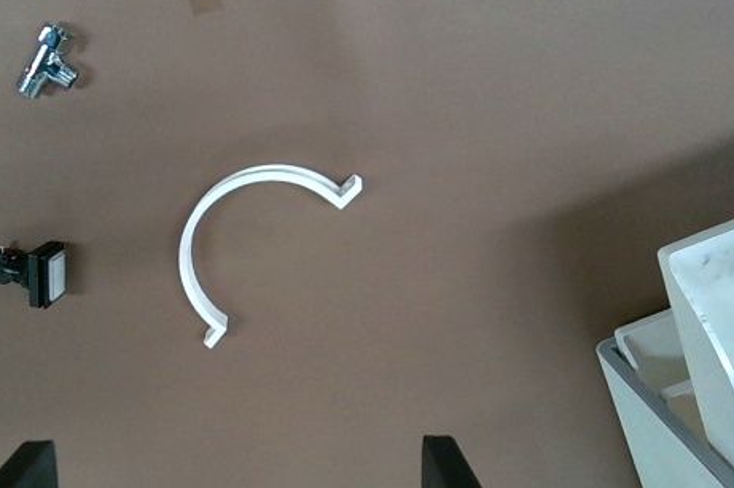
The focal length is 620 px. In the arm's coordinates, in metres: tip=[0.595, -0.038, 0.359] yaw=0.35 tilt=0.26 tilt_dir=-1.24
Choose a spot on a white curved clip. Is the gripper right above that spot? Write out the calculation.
White curved clip: at (285, 174)
Spot straight below the gripper: (270, 143)
Offset right in the image ≈ 0.012 m
Offset up in the image ≈ -0.022 m
Image right, in the arm's axes = (cos(yaw), sin(yaw)) = (cos(0.35), sin(0.35)) = (0.939, 0.343)
Image up, in the arm's axes = (-sin(yaw), cos(yaw)) = (-0.343, 0.939)
Move = offset right × image right + offset up × image up = 0.012 × (0.939, 0.343) + (-0.022) × (-0.343, 0.939) = (0.019, -0.017) m
Goal = tip + move = (0.595, -0.038) + (0.019, -0.017) = (0.614, -0.055) m
Length of the move = √(0.019² + (-0.017)²) = 0.025 m
Lined up (within 0.02 m)? 0.025 ≥ 0.02, so no
